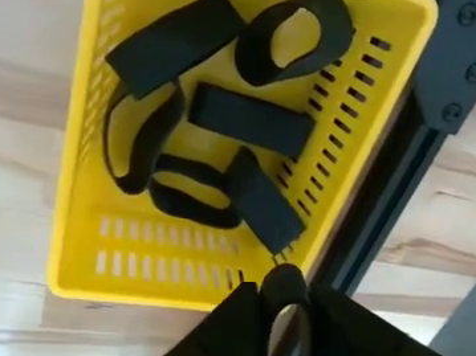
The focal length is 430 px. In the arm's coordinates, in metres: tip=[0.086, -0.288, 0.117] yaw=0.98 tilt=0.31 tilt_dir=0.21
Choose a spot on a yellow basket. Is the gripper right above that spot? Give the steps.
Yellow basket: pixel (134, 256)
Where the gripper would land: (212, 137)
Gap right in the image: about -0.042 m
Gap up in the image: about -0.052 m
Image right, in the arm's axes = (cos(yaw), sin(yaw)) = (cos(0.98), sin(0.98)) = (0.557, 0.830)
Image up, in the arm's axes = (-sin(yaw), cos(yaw)) = (-0.830, 0.557)
Move = gap right * image right + gap up * image up = -0.042 * (0.557, 0.830) + (-0.052) * (-0.830, 0.557) = (0.020, -0.064) m
New position = tip + move = (0.086, -0.288) + (0.020, -0.064) = (0.106, -0.352) m
Length of the move = sqrt(0.020^2 + (-0.064)^2) = 0.067 m
Lined up (within 0.02 m)? 0.067 >= 0.02, so no
